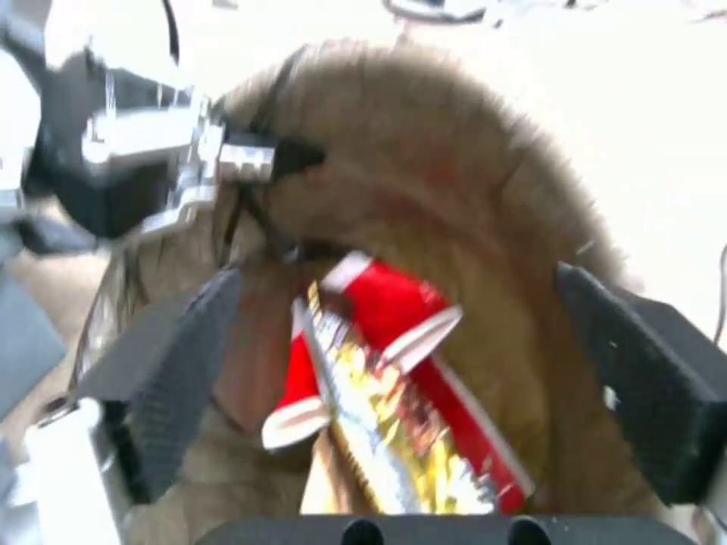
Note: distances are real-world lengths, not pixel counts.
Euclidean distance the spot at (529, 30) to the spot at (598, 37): 0.8 feet
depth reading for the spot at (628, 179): 3.0 feet
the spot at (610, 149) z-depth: 3.2 feet
